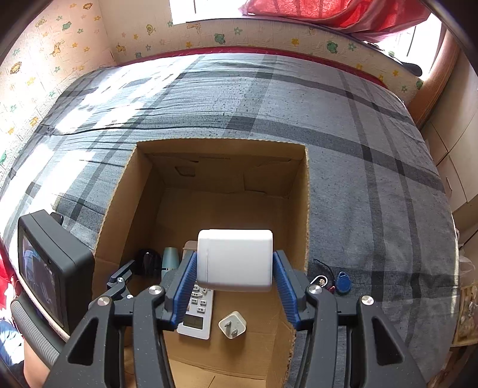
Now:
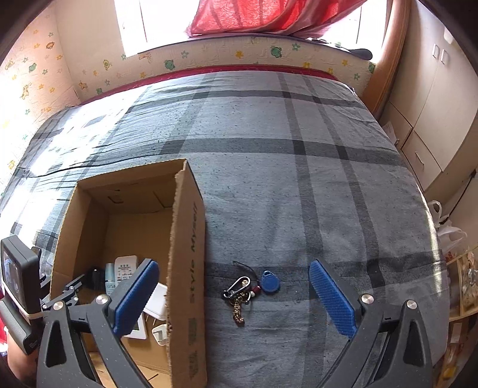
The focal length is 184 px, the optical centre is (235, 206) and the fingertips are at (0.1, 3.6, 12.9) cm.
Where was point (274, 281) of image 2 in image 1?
[347, 283]
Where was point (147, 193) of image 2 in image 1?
[232, 171]
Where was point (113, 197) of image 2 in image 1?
[181, 168]
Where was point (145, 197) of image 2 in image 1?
[227, 175]
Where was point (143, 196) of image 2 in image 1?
[227, 174]
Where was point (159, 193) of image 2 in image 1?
[251, 174]
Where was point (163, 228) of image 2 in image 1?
[243, 213]
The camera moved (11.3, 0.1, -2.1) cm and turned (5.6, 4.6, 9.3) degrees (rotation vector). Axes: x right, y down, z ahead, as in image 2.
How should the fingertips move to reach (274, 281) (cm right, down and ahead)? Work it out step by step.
In image 1: (347, 283)
Lens distortion: too large to triangulate
Estimated depth ≈ 24.7 cm
Right of the camera ≈ 5.6 cm
Down from the camera ≈ 10.9 cm
Offset = (right, down, depth) - fingertips = (5.6, 10.9, 24.7) - (0.1, 3.6, 12.9) = (5.5, 7.3, 11.8) cm
Between the fingers? no
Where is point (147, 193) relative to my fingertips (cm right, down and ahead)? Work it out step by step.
In image 1: (232, 171)
Lens distortion: too large to triangulate
Estimated depth ≈ 26.9 cm
Right of the camera ≈ -14.0 cm
Down from the camera ≈ -2.1 cm
Offset = (right, down, depth) - fingertips = (-14.0, -2.1, 26.9) - (0.1, 3.6, 12.9) = (-14.1, -5.7, 14.0) cm
Between the fingers? no
